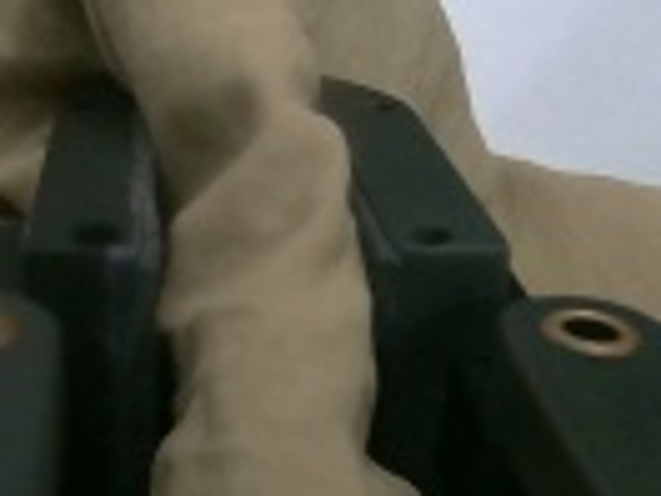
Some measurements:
point-to-point distance the spot at (383, 152)–the spot at (257, 478) (inches): 1.5
the spot at (17, 303) distance to camera (inches): 3.1
estimated 3D distance, the spot at (192, 273) to the spot at (473, 82) (inches): 14.6
the spot at (383, 152) camera range (inches): 4.2
distance between the spot at (22, 443) and the spot at (423, 398) (inches): 1.5
deeper of the spot at (192, 273) and the spot at (473, 82): spot at (473, 82)
